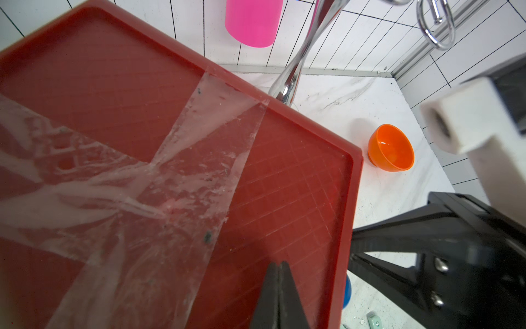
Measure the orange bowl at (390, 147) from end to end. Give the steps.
True span ≈ 11.6 cm
Edges: (391, 124), (391, 171)
Span in the image = 171 - 124 = 47 px
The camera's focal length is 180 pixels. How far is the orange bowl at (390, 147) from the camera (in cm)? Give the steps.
Distance = focal length × true span / span in the image = 180 × 11.6 / 47 = 44.4 cm
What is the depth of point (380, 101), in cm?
57.0
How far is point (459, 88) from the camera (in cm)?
9.1
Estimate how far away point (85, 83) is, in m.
0.102
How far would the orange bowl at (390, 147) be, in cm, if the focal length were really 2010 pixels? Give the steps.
Distance = focal length × true span / span in the image = 2010 × 11.6 / 47 = 496.1 cm
